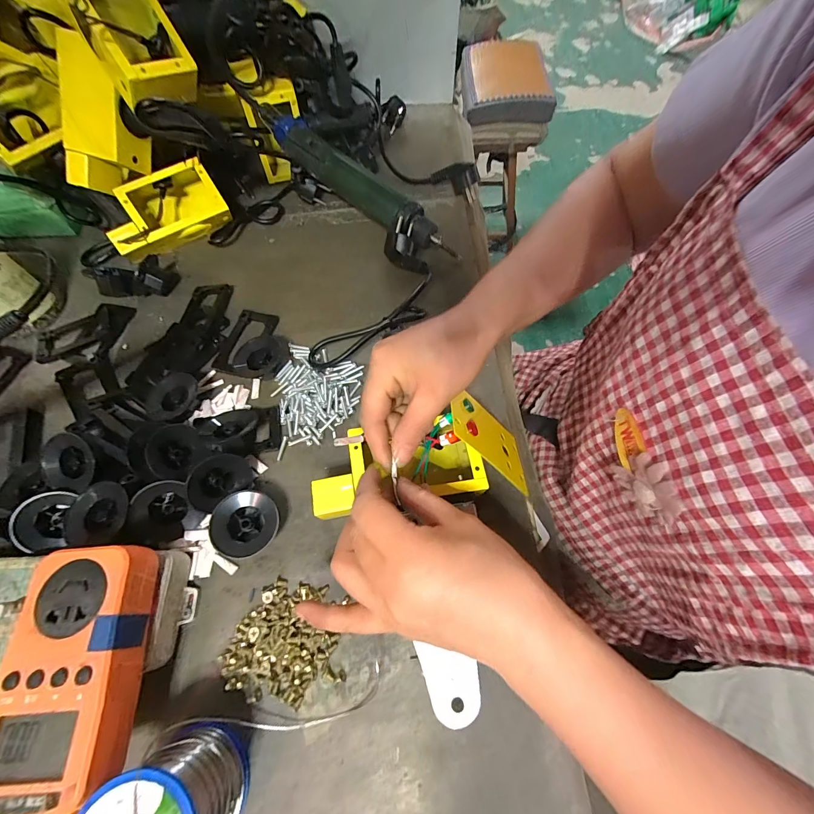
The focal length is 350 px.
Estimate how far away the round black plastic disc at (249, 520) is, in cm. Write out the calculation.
Edge pixels: (209, 524), (280, 524)
True size parallel to the image plane ≈ 5.6 cm
Size in pixels = 280 - 209 = 71 px
Depth = focal length × true size / size in pixels = 350 × 5.6 / 71 = 27.6 cm
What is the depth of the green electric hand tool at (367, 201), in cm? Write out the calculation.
Edge pixels: (277, 118), (427, 270)
True size parallel to the image plane ≈ 25.0 cm
Size in pixels = √((427 - 277)² + (270 - 118)²) = 214 px
Depth = focal length × true size / size in pixels = 350 × 25.0 / 214 = 40.9 cm
